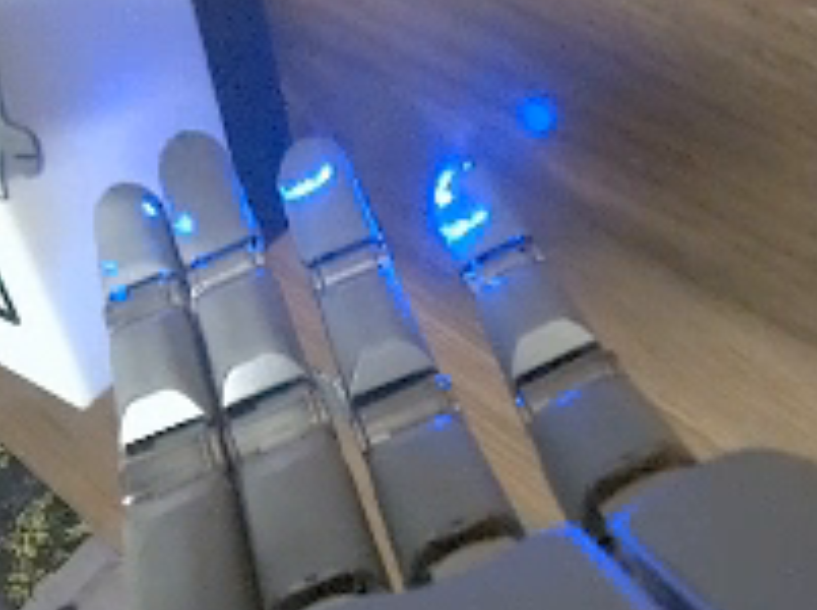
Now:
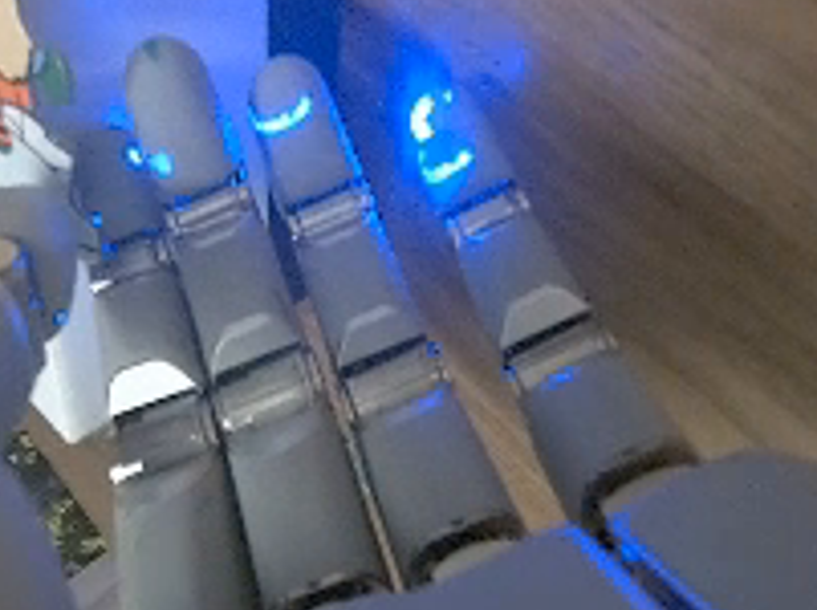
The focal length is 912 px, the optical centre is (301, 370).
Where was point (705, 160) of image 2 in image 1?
out of view
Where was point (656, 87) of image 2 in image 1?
out of view
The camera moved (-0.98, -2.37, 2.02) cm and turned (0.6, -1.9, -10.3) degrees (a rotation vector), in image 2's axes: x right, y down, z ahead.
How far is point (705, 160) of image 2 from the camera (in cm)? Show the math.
Same point in image 1: out of view, so can't triangulate
Depth by eye ~ 14.9 cm
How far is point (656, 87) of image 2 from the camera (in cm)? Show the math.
Same point in image 1: out of view, so can't triangulate
Depth by eye ~ 15.0 cm
